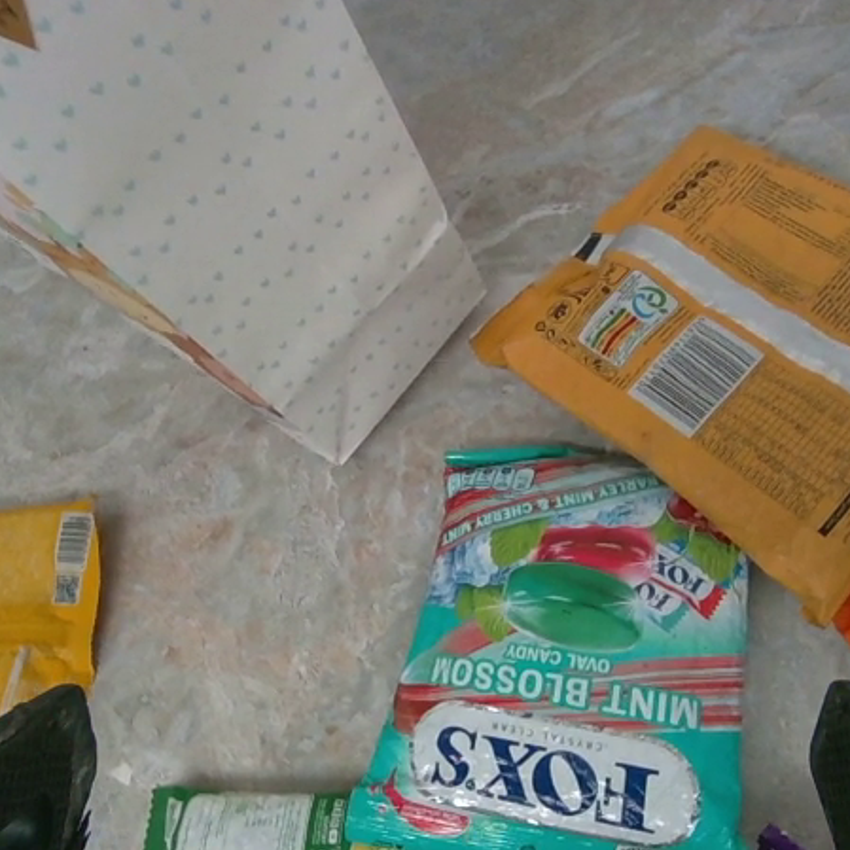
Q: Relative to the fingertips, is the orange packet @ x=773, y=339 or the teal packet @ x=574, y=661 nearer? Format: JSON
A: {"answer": "teal packet"}
